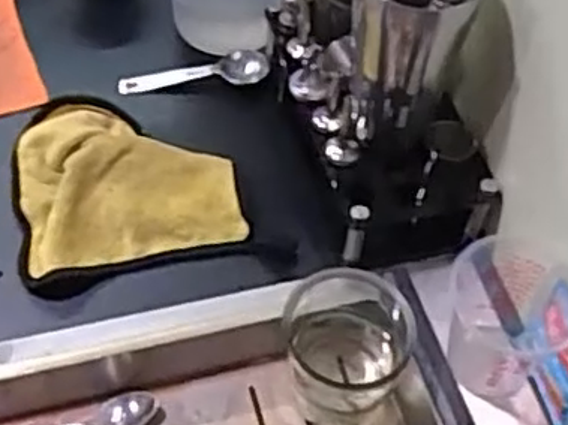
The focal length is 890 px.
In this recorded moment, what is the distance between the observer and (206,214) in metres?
0.703

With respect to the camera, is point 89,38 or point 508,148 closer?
point 508,148

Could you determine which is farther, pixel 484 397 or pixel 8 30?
pixel 8 30

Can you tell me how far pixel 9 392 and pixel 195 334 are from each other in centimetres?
14.1

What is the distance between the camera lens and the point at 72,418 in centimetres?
66.1

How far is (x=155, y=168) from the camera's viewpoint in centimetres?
70.8

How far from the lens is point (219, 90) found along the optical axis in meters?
0.792

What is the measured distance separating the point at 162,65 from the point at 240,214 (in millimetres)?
201

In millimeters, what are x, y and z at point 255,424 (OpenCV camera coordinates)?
(-22, 157, 675)

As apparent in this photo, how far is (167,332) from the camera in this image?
2.154ft

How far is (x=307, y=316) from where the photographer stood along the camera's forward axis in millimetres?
671

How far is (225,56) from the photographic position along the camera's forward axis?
79.9 centimetres

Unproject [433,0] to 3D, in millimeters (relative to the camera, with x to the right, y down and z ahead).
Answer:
(98, -139, 579)

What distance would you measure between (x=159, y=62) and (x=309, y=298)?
304 mm

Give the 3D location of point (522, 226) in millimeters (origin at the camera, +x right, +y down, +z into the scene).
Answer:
(183, 10, 699)

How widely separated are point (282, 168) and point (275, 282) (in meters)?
0.144

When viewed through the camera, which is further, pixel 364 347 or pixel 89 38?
pixel 89 38

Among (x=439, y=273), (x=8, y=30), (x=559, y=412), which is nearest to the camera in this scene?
(x=559, y=412)

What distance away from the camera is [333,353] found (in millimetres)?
684

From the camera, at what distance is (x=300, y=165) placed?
796mm

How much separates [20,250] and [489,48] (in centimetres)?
39.9

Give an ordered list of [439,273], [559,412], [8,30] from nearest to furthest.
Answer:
[559,412], [439,273], [8,30]

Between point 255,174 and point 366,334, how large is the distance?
0.198m
